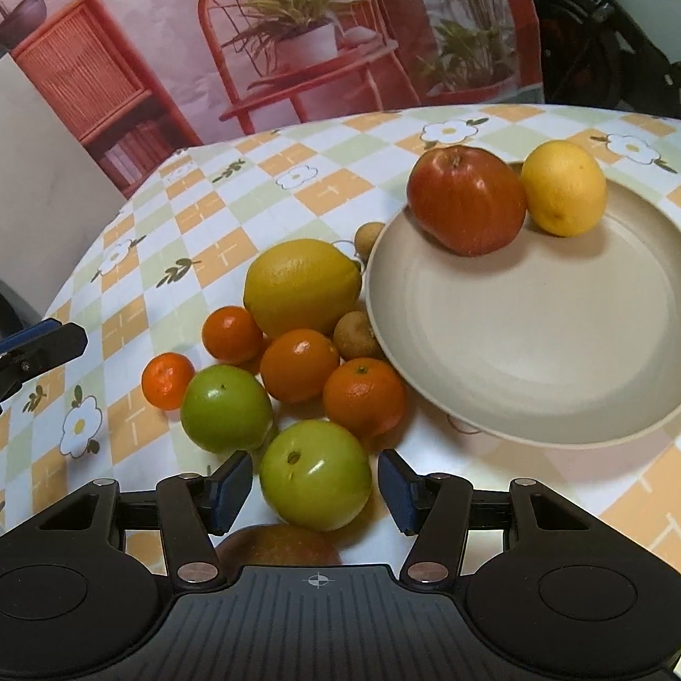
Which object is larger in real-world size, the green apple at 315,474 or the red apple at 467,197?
the red apple
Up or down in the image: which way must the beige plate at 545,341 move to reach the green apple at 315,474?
down
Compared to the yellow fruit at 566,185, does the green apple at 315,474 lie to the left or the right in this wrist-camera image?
left
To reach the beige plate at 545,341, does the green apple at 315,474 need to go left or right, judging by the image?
right
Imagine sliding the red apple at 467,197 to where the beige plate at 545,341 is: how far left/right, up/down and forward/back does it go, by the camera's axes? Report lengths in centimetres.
right: 3.6cm, down: 7.4cm, back: 0.7cm
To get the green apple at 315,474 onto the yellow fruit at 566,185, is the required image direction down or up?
up
